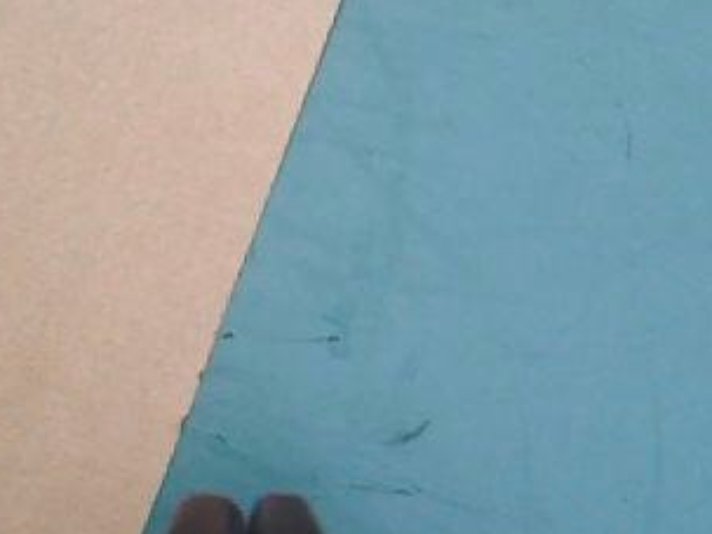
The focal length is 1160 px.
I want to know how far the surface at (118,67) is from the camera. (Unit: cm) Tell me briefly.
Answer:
Depth: 22.8 centimeters.
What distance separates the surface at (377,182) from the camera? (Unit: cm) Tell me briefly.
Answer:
23.0 centimeters, roughly.
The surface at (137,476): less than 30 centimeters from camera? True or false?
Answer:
True
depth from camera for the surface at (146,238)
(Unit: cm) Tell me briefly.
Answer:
Estimated at 22.1 centimeters.
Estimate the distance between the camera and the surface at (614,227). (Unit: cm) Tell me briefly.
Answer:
Approximately 23.3 centimeters.
